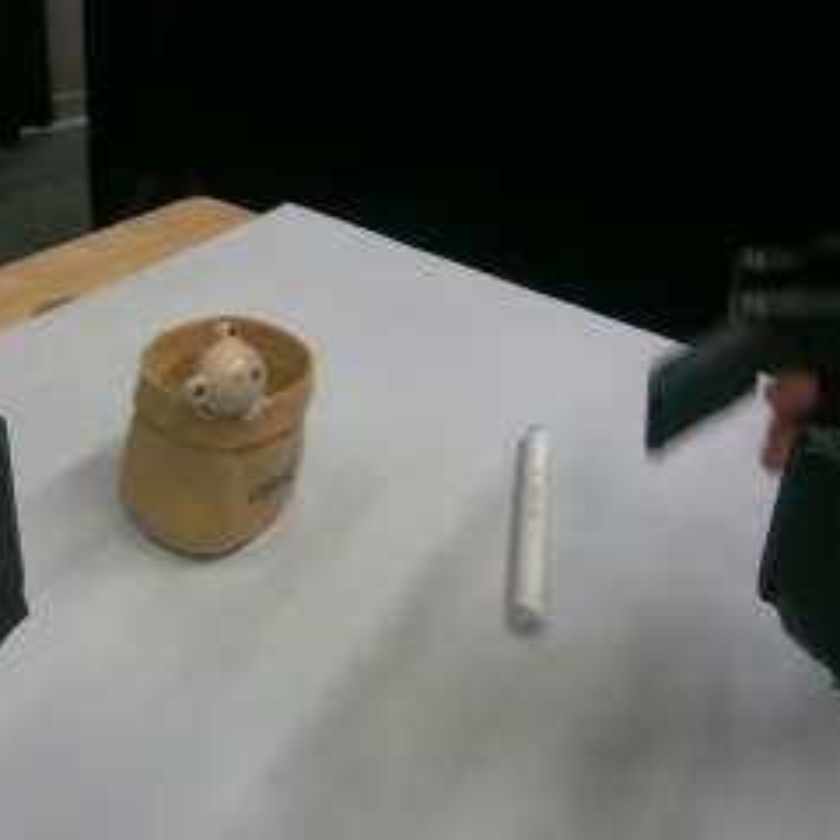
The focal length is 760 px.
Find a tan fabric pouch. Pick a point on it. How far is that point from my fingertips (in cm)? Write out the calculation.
Where the fingertips would meet: at (382, 471), depth ≈ 11.4 cm
Tan fabric pouch: at (208, 481), depth ≈ 30.7 cm
Forward = object depth - fingertip depth = 30.7 - 11.4 = 19.3 cm
Right of the fingertips ≈ -5.4 cm
Down from the fingertips ≈ 1.7 cm
Straight-line distance = √(forward² + right² + down²) = √(19.3² + (-5.4)² + 1.7²) = 20.1 cm
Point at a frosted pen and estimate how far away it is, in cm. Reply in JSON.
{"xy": [526, 530], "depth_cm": 36.1}
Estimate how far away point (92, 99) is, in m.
1.49
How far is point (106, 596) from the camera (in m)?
0.31
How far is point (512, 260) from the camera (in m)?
1.22
